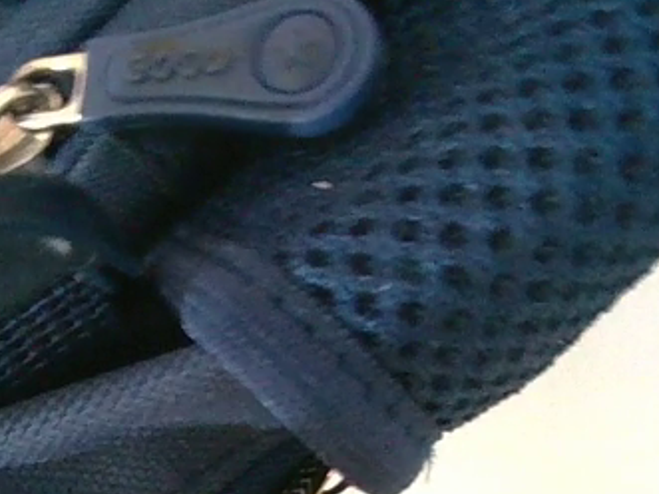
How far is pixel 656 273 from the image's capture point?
0.473ft

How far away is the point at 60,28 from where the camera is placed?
0.081m

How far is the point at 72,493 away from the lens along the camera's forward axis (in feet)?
0.218

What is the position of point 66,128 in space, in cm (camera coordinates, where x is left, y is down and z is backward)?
(2.4, -1.1, -7.1)

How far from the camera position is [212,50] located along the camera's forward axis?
67mm

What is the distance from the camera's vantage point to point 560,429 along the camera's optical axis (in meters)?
0.141

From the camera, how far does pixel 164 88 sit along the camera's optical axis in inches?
2.65

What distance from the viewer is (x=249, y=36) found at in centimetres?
6.6

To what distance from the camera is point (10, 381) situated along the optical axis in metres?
0.068

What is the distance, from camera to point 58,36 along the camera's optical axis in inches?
3.20
